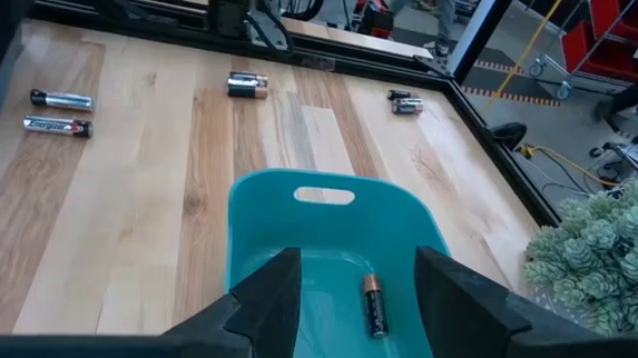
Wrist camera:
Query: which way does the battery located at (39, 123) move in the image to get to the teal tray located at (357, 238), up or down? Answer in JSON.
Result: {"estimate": "down"}
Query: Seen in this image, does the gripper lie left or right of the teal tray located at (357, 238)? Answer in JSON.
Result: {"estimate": "left"}
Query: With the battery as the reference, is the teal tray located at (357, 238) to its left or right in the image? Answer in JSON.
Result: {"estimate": "right"}
